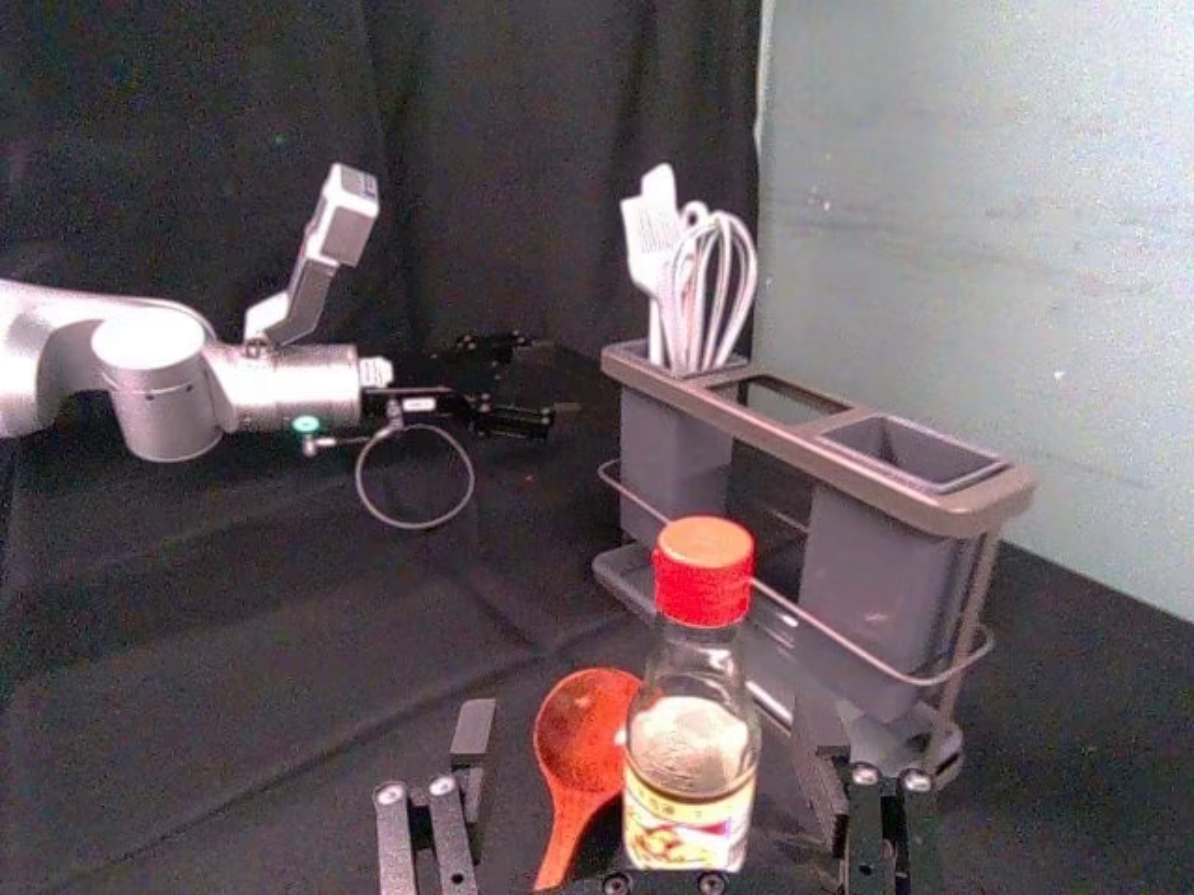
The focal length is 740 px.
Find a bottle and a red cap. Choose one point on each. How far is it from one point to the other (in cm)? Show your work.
Bottle: pixel (694, 737), depth ≈ 22.2 cm
Red cap: pixel (702, 550), depth ≈ 21.9 cm
Offset across the image ≈ 5.7 cm
Depth offset = 22.2 - 21.9 = 0.3 cm
Straight-line distance = √(offset across the image² + depth offset²) = √(5.7² + 0.3²) = 5.7 cm
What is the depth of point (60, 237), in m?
0.725
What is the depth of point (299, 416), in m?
0.483
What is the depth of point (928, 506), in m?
0.269
